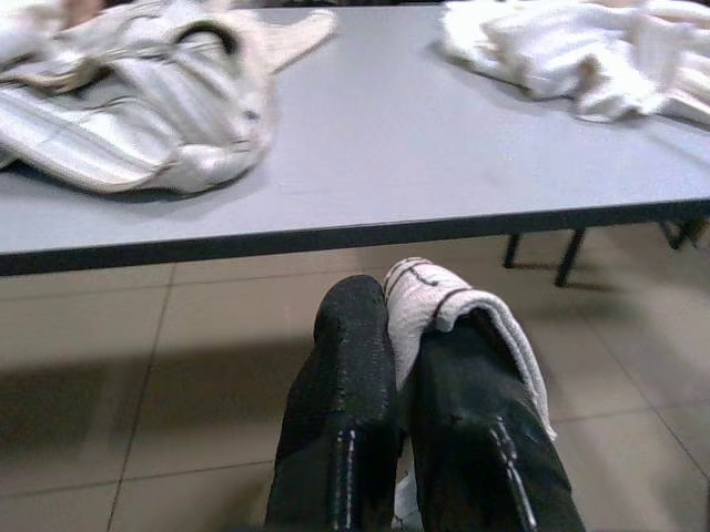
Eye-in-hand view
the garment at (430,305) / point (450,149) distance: 288 millimeters
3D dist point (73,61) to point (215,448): 737 millimeters
